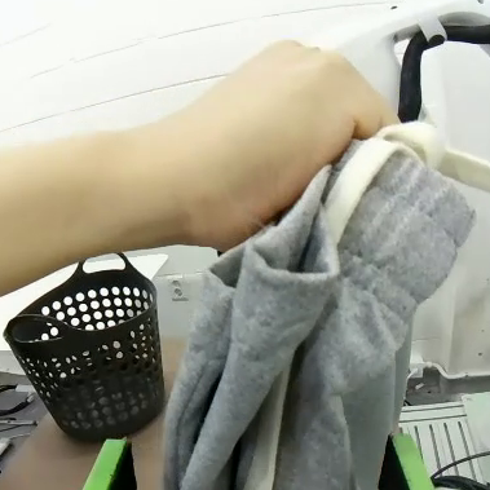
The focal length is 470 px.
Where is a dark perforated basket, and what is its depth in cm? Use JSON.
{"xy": [84, 343], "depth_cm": 61.4}
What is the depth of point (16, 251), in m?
0.173
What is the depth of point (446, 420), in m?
0.763
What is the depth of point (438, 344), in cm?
183.2
